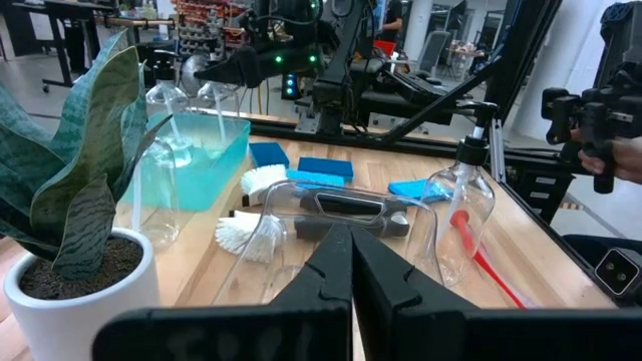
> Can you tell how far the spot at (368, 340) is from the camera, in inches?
3.1 in
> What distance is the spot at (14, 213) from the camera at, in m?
0.212 m
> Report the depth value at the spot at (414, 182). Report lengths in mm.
613 mm
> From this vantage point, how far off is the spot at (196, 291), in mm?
359 mm
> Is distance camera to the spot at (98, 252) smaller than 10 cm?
no
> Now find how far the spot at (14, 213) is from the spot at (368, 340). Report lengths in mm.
254 mm
